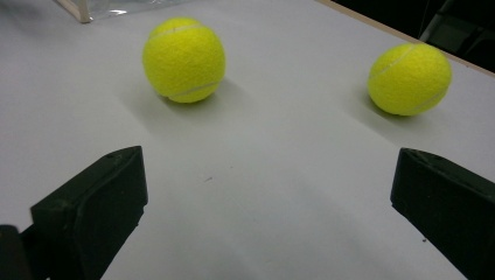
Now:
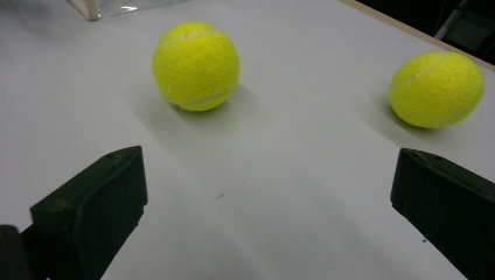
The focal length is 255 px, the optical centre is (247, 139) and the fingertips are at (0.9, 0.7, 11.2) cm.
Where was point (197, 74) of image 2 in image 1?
[185, 65]
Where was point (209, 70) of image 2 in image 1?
[196, 61]
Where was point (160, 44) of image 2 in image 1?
[149, 39]
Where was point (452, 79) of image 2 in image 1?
[421, 68]
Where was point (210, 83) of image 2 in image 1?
[197, 74]
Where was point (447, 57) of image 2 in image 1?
[417, 48]
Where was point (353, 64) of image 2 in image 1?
[334, 60]
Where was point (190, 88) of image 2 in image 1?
[179, 78]
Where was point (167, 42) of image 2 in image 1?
[156, 36]
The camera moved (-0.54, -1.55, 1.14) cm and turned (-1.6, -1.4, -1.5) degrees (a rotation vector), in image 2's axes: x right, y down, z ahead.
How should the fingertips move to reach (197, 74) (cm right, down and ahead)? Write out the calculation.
In image 1: (185, 65)
Lens distortion: small
Without the rotation = (185, 65) rotated by (1.6, 1.4, 1.5) degrees = (193, 56)
Shift in y = 56 − 74 = -18 px
Pixels from centre = 56 − 139 = -83 px
Depth = (focal length × move down − pixels from centre × move ahead) ÷ shift = (255 × (-1.55) − (-83) × 1.14) ÷ (-18) = (-395.25 − (-94.62)) ÷ (-18) = -300.63 ÷ (-18) = 16.7 cm
Right of the camera = (x − centre x) × depth ÷ focal length = (197 − 247) × 16.7 ÷ 255 = -3.3 cm
Down from the camera = (y − centre y) × depth ÷ focal length = (74 − 139) × 16.7 ÷ 255 = -4.3 cm
Offset = (right, down, depth) − fingertips = (-3.3, -4.3, 16.7) − (0.9, 0.7, 11.2) = (-4.2, -5.0, 5.5) cm
Would closing now pinch that exact spot? no
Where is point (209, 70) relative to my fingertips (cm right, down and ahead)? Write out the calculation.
In image 1: (196, 61)
Lens distortion: small
Without the rotation = (196, 61) rotated by (1.6, 1.4, 1.5) degrees = (204, 52)
Shift in y = 52 − 70 = -18 px
Pixels from centre = 52 − 139 = -87 px
Depth = (focal length × move down − pixels from centre × move ahead) ÷ shift = (255 × (-1.55) − (-87) × 1.14) ÷ (-18) = (-395.25 − (-99.18)) ÷ (-18) = -296.07 ÷ (-18) = 16.4 cm
Right of the camera = (x − centre x) × depth ÷ focal length = (209 − 247) × 16.4 ÷ 255 = -2.4 cm
Down from the camera = (y − centre y) × depth ÷ focal length = (70 − 139) × 16.4 ÷ 255 = -4.4 cm
Offset = (right, down, depth) − fingertips = (-2.4, -4.4, 16.4) − (0.9, 0.7, 11.2) = (-3.3, -5.1, 5.2) cm
Would closing now pinch that exact spot? no
